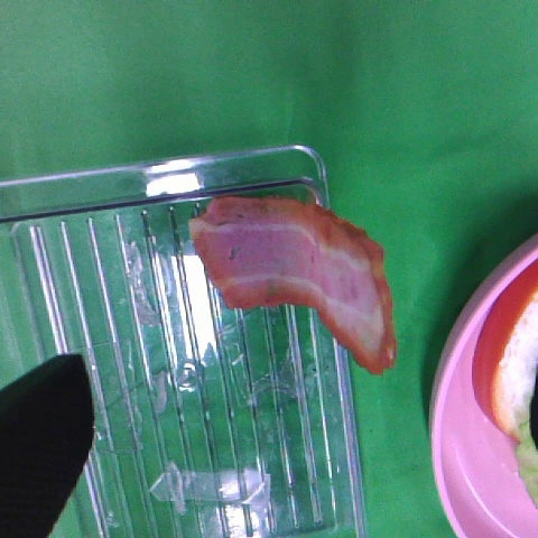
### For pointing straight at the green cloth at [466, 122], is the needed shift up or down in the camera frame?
Move the hand up.

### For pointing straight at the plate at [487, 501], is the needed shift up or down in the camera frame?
Move the hand down.

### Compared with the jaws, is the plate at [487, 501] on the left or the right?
I'd say right.

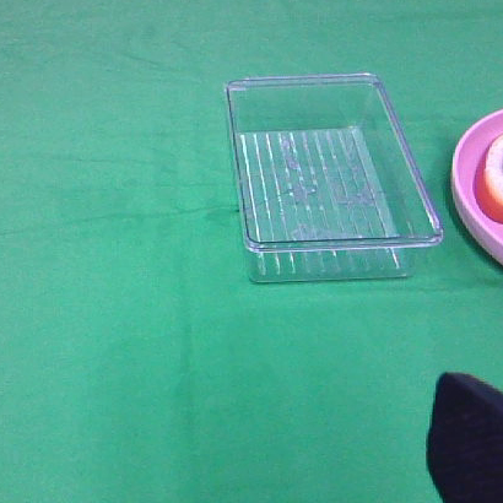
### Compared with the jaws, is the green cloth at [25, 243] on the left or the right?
I'd say left.

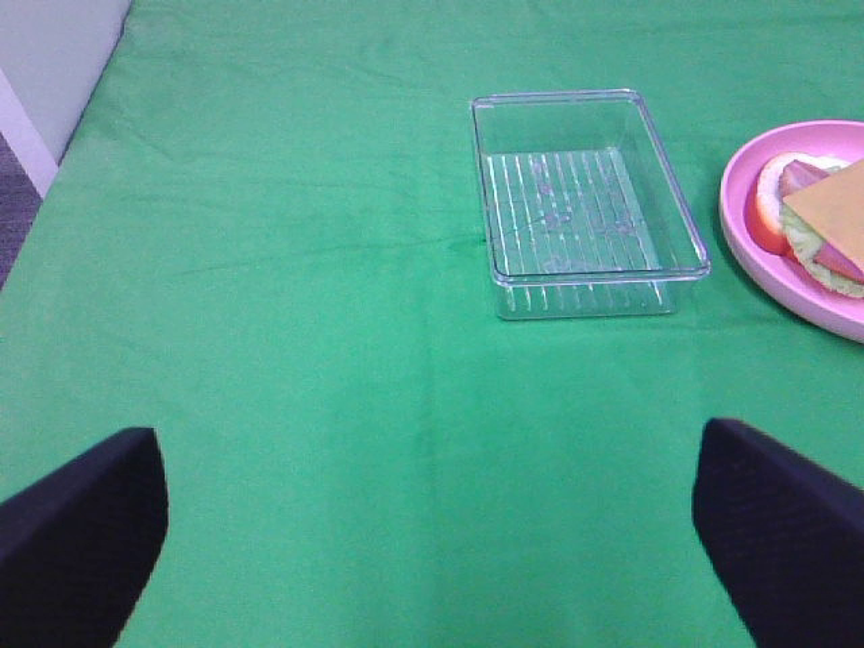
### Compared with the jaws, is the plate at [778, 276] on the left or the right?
I'd say right.

